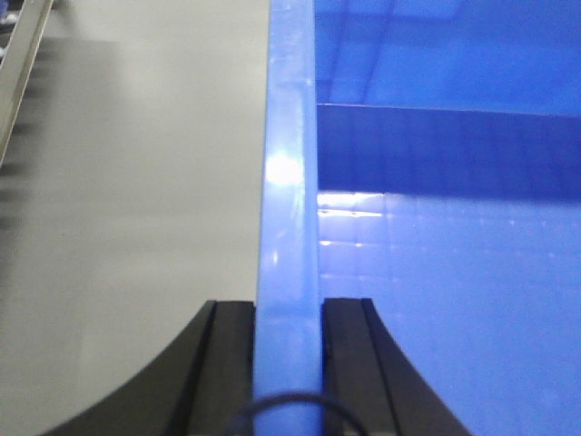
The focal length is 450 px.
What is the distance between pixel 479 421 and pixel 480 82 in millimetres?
225

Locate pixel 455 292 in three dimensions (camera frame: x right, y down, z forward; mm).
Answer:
(102, 54, 264)

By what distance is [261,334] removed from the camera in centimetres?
9.8

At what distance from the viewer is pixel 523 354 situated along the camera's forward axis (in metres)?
0.251

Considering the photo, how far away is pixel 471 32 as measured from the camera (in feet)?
0.946

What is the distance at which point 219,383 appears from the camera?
85 millimetres

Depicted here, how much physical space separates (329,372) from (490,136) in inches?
10.66

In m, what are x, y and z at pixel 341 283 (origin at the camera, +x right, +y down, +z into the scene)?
(0.040, 0.055, 0.291)

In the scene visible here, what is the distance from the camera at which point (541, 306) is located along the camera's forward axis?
28.1 centimetres

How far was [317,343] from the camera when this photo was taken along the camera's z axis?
0.099 m

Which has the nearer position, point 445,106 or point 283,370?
point 283,370

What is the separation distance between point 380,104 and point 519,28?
0.313ft

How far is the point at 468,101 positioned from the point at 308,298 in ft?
0.878

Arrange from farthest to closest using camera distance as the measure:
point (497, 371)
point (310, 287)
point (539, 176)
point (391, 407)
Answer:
point (539, 176), point (497, 371), point (310, 287), point (391, 407)

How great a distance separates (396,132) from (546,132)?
0.117 m

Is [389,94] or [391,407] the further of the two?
[389,94]

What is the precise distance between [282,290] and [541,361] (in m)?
0.226

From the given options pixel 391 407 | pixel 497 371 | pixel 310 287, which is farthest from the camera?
pixel 497 371

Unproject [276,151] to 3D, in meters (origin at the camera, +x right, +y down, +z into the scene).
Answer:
(-0.001, -0.011, 0.106)

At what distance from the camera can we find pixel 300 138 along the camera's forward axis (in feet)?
0.356

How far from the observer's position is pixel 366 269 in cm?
28.6

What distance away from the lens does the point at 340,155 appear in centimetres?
31.7

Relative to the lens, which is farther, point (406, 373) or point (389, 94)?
point (389, 94)
